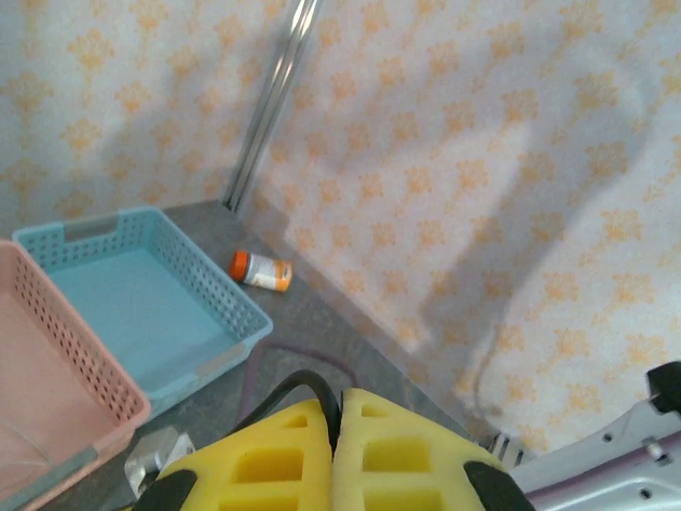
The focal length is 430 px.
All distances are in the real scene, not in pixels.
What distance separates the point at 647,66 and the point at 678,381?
1.480ft

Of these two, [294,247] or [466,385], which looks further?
[294,247]

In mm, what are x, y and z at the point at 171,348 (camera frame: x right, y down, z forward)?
(-239, 131, 593)

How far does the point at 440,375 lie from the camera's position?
0.809 metres

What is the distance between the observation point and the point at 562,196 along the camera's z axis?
62.7 centimetres

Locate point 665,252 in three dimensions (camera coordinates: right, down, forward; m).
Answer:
(0.442, -0.004, 0.577)

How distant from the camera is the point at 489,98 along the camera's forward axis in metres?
0.646

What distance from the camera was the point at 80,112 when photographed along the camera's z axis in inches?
23.08

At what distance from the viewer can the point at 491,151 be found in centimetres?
66.4

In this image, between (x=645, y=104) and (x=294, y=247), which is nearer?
(x=645, y=104)

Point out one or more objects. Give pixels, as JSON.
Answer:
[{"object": "black cable", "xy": [322, 395]}]

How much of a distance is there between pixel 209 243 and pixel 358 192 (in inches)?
11.82

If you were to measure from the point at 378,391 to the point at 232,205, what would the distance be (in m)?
0.519

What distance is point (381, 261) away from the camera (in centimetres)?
81.9

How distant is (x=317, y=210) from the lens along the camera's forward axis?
2.856 ft

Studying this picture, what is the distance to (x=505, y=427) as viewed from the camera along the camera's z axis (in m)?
0.763

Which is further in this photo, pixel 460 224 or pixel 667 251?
pixel 460 224

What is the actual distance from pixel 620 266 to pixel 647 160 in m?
0.149
